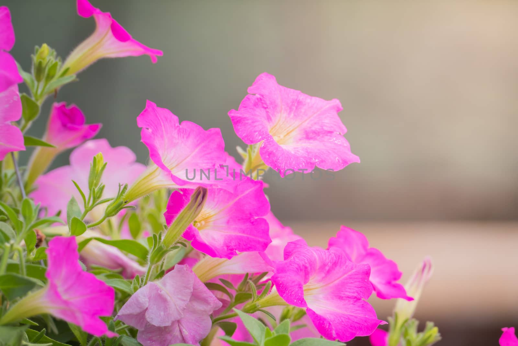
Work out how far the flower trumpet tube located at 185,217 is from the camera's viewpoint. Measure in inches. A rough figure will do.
I'd say 11 in.
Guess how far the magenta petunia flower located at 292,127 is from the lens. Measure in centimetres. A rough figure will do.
Estimated at 33 cm.
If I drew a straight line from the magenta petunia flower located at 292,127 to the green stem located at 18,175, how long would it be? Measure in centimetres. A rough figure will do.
That's roughly 15 cm.
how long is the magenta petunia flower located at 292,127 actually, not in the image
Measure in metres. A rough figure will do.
Roughly 0.06 m.
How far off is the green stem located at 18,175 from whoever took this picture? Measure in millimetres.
That's 351 mm.
